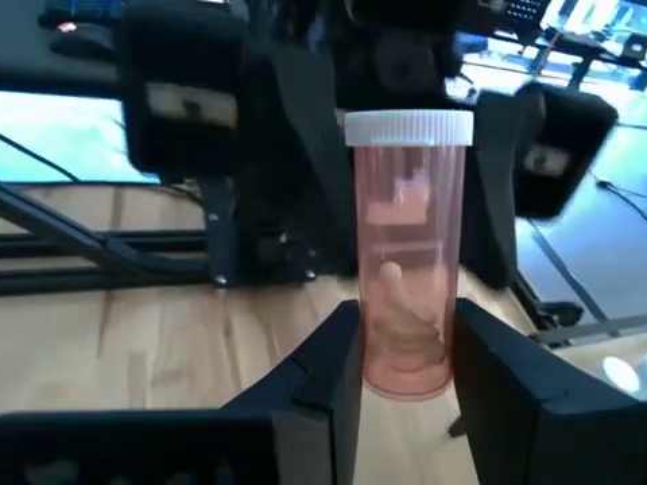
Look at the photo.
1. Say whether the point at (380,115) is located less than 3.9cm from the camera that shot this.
no
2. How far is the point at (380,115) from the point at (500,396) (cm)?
The distance is about 5.4cm.
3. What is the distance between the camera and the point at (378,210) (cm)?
The point at (378,210) sits about 8.9cm away.
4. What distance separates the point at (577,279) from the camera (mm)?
I'd estimate 2077mm.
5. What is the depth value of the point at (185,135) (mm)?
The point at (185,135) sits about 154mm away.
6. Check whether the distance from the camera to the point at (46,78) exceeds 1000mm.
no
